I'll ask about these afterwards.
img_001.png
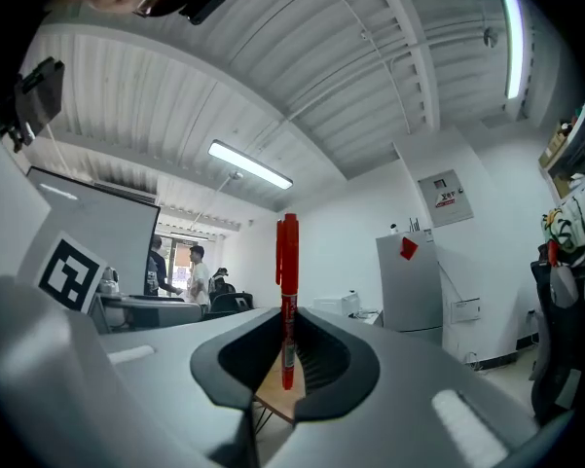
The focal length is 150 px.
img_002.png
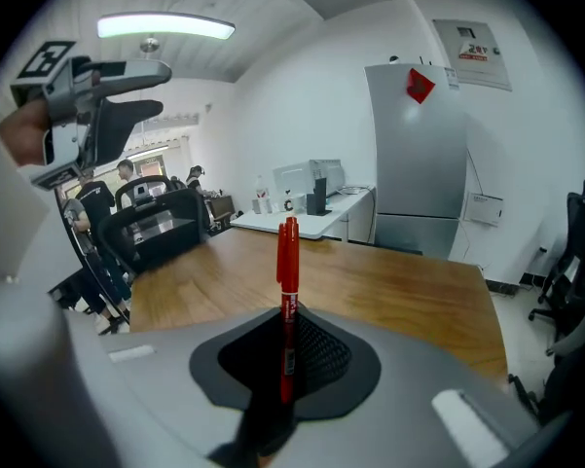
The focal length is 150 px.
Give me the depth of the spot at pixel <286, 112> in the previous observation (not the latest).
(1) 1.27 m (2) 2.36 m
1
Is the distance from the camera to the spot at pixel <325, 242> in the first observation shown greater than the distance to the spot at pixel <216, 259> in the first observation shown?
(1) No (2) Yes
1
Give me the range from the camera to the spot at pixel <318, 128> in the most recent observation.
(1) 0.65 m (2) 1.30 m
2
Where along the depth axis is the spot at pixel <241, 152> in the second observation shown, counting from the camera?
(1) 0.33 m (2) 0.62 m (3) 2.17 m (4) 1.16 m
3
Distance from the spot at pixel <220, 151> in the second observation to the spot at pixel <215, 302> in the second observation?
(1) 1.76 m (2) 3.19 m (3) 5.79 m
2
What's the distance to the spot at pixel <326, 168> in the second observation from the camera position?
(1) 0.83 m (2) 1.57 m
1
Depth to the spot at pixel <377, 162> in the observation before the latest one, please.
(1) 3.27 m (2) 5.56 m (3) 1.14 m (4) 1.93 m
4
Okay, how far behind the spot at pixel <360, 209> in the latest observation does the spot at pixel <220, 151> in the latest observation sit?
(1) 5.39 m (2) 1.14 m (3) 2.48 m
2
